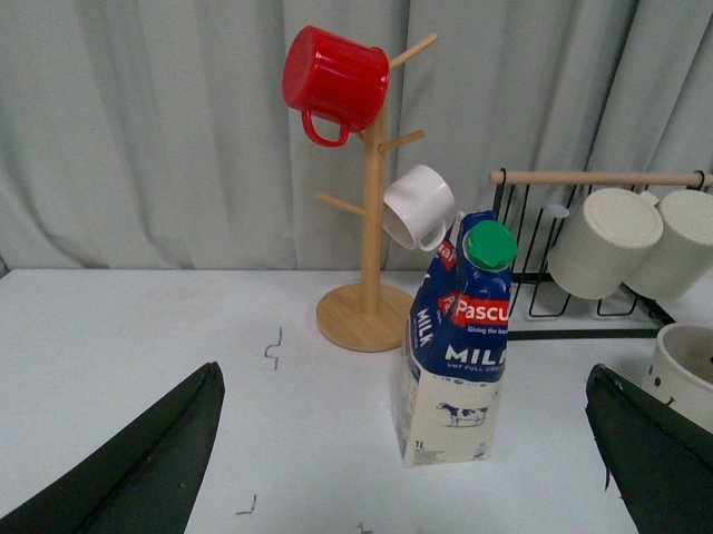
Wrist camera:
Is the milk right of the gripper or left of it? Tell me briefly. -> To grasp the milk, the jaws have to slide right.
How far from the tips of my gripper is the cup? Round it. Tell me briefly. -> The distance separating the cup from the fingertips is 0.35 m.
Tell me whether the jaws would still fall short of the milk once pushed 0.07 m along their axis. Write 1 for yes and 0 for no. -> 1
